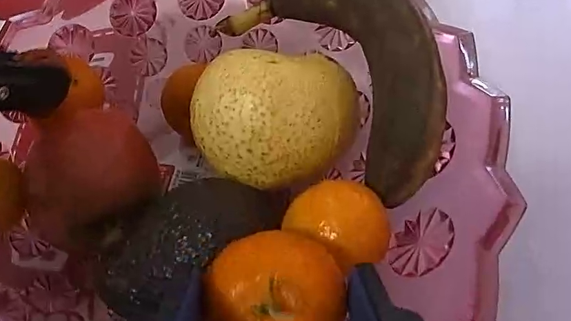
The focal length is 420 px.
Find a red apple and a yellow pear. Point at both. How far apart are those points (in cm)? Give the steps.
Red apple: at (93, 163), depth ~ 16.0 cm
Yellow pear: at (265, 117), depth ~ 15.1 cm
Gap across the image ~ 7.2 cm
Depth gap = 16.0 - 15.1 = 0.9 cm
Total distance = sqrt(gap across the image**2 + depth gap**2) = sqrt(7.2**2 + 0.9**2) = 7.3 cm
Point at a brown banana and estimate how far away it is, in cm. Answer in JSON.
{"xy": [382, 61], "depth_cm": 16.3}
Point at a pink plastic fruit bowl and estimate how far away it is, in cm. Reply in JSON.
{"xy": [479, 117], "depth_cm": 15.4}
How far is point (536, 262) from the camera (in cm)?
18.5
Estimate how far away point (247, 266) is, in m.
0.113
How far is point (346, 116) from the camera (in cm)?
16.5
